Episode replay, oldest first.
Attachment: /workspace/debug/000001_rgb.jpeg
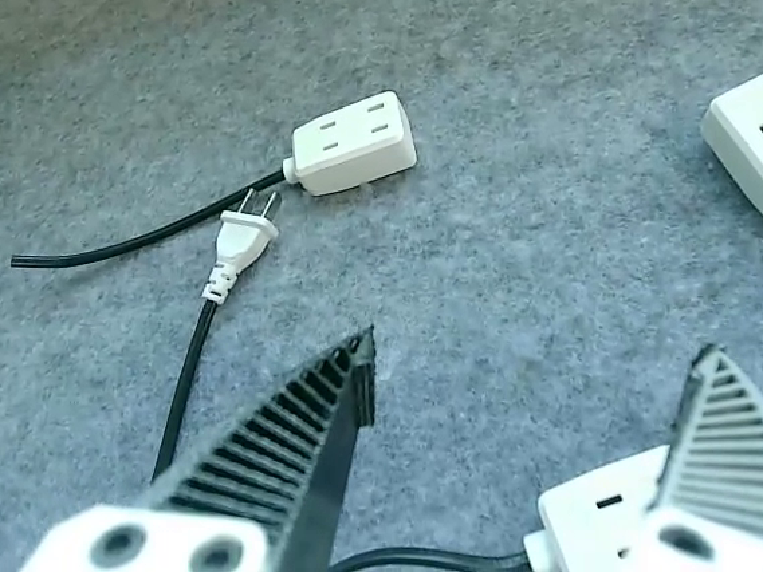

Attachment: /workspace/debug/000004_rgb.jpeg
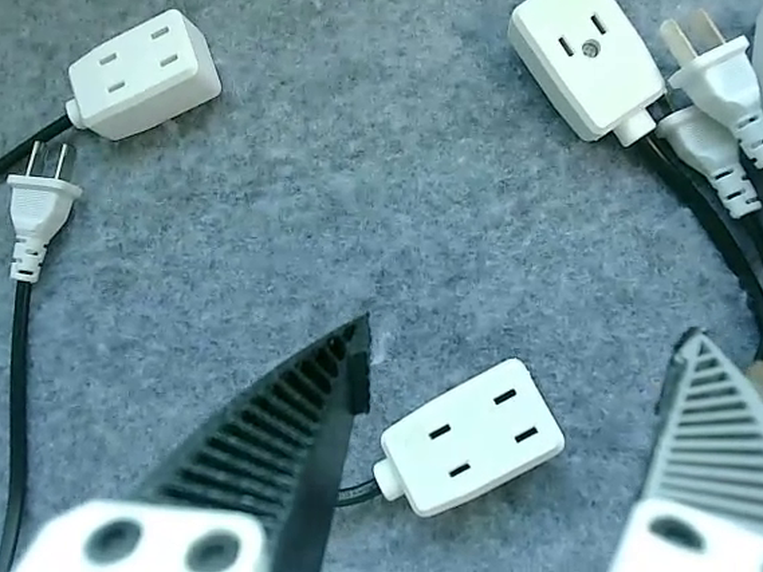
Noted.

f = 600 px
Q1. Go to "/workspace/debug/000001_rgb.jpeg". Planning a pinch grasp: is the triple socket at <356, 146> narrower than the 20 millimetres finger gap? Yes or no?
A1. no

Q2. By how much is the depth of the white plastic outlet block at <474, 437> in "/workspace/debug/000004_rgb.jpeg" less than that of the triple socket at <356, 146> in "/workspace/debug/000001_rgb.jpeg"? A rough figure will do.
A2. 64 millimetres

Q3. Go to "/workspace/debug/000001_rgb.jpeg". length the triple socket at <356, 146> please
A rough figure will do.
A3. 50 millimetres

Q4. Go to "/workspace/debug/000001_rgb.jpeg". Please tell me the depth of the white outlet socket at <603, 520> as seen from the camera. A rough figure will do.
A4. 155 millimetres

